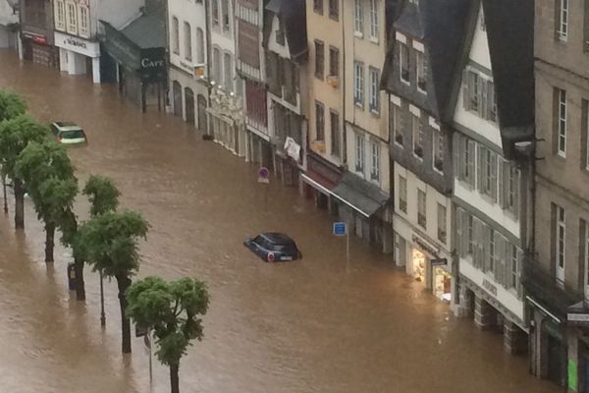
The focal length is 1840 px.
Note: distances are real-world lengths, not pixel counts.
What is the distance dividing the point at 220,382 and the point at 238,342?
5063mm

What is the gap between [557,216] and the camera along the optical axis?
2840 inches

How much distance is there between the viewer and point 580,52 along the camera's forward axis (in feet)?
224

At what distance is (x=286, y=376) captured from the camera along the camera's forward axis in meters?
75.2

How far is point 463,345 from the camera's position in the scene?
7819 centimetres

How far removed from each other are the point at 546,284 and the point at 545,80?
7966 mm

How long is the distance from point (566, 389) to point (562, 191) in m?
7.91

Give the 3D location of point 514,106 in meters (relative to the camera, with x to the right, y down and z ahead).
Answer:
(8.96, -3.65, 74.81)

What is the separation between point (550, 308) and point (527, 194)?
5.19 meters

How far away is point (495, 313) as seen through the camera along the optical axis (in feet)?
261

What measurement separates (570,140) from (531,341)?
9.00 m

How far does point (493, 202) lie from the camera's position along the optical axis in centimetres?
7738

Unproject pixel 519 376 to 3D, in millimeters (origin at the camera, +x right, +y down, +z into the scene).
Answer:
(9088, 7266, 74250)

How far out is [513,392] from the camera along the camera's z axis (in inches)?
2857

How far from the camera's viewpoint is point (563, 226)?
234ft

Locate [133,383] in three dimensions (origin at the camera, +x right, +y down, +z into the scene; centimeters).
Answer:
(-654, 762, 7500)

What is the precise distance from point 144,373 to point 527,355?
52.0ft

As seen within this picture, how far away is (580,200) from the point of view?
228ft
